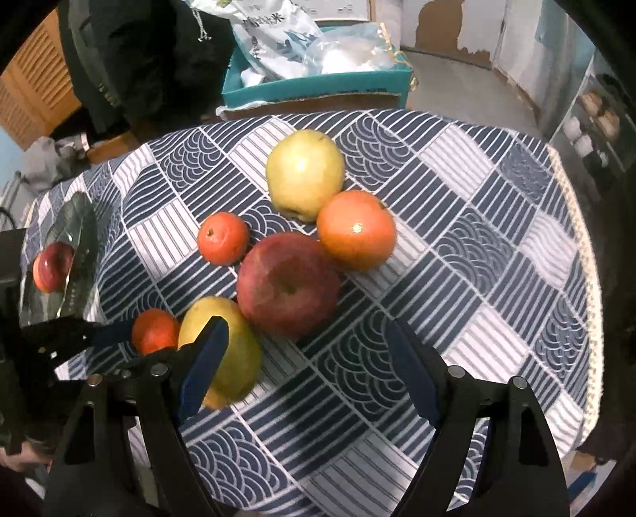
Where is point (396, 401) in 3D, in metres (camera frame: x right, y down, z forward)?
(0.068, 0.110, 0.156)

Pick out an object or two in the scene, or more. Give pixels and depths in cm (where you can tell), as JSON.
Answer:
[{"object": "glass plate", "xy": [80, 223]}, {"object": "small orange", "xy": [153, 330], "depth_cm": 15.4}, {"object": "red apple", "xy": [288, 284], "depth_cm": 14.7}, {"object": "mango", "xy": [239, 358], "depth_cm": 13.8}]

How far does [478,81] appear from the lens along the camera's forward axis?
2.791 ft

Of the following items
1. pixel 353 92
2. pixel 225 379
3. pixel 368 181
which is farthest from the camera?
pixel 353 92

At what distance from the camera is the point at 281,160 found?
18.5 cm

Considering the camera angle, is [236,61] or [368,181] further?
[236,61]

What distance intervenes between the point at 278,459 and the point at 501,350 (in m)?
0.206

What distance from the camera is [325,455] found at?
137 millimetres

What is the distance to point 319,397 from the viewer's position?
166mm

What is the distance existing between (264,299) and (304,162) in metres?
0.106

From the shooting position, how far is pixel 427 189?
218mm

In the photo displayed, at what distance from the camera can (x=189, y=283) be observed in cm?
21.2

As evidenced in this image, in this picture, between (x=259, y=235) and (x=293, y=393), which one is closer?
(x=293, y=393)

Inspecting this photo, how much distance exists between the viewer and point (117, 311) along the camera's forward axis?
0.194 m

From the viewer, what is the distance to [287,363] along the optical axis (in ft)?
0.594

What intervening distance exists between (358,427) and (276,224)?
0.189 m

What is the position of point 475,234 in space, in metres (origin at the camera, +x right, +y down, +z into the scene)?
(0.163, -0.022, 0.198)

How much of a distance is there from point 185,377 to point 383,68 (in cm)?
49.3
